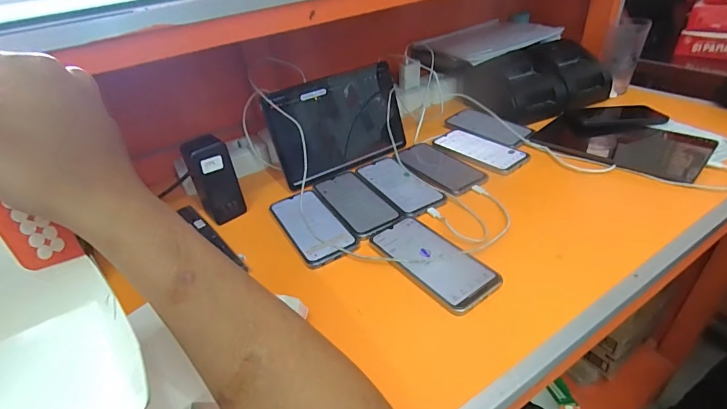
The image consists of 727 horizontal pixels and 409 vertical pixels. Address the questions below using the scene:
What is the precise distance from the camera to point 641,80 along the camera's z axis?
5.360ft

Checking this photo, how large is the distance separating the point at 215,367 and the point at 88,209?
4.45 inches

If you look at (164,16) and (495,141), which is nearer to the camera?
(164,16)

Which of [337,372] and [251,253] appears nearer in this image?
[337,372]

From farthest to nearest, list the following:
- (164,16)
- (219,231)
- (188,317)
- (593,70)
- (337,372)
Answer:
(593,70) > (219,231) > (164,16) > (337,372) > (188,317)

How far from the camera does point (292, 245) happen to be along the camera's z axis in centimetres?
55.9

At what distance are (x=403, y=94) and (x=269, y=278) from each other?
0.585 meters

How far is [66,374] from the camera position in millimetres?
287

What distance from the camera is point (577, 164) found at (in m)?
0.658

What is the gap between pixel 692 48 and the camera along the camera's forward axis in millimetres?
1048

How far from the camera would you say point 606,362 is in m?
0.932

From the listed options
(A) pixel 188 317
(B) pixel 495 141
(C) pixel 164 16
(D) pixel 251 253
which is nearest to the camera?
(A) pixel 188 317

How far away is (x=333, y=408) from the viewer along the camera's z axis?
242 mm

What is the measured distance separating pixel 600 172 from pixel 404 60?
47.9 centimetres

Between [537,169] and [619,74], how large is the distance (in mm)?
409

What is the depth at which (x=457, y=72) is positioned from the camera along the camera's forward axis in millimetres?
949

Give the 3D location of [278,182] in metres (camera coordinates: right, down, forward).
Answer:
(-0.152, -0.039, 0.711)

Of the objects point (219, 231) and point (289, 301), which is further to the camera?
point (219, 231)

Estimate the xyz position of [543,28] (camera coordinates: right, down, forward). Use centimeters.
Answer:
(44.3, -43.3, 97.4)

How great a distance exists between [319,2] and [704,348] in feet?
4.429

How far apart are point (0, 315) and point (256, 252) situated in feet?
1.036

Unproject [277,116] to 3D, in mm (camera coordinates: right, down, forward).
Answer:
(-137, -141, 631)

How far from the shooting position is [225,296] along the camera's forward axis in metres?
0.232
